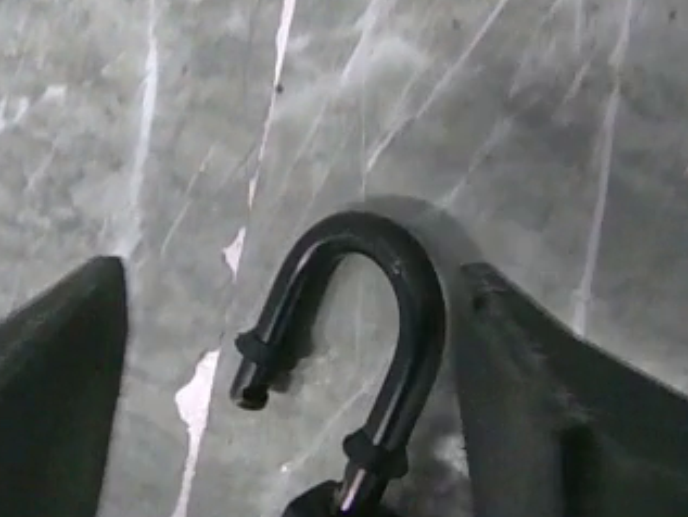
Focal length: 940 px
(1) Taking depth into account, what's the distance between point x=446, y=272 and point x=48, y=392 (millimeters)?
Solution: I get 87 millimeters.
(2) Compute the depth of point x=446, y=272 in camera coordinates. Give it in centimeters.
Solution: That's 18 centimeters.
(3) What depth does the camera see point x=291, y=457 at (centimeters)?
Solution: About 21 centimeters from the camera.
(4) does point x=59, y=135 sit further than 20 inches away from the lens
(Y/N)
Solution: N
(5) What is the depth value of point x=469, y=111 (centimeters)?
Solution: Somewhere near 17 centimeters.
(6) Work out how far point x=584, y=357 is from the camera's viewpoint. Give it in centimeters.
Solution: Roughly 10 centimeters.
